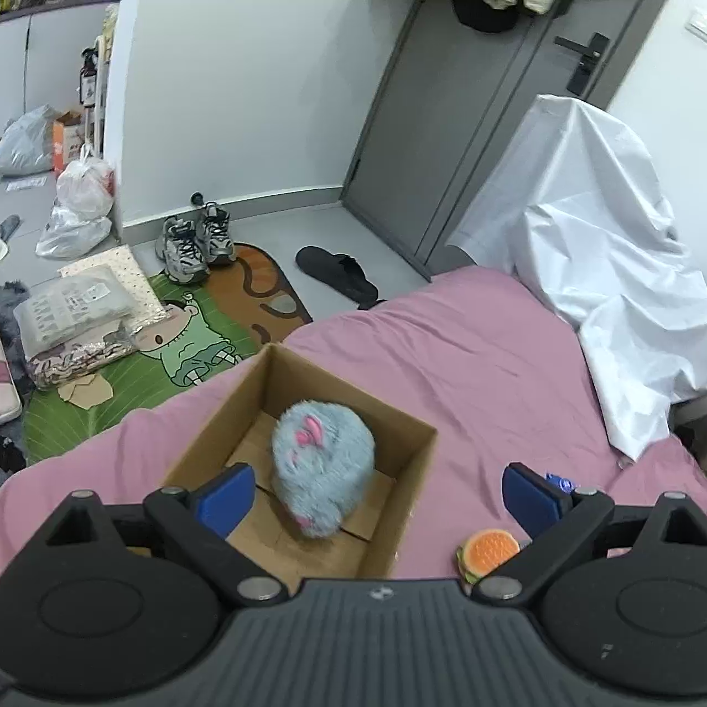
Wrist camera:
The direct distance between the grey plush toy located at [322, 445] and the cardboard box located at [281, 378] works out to 7.1 cm.
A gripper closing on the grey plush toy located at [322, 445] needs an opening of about 7.1 cm.
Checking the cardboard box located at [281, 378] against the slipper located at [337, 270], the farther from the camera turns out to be the slipper.
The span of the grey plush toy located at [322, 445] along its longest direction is 10.1 cm.
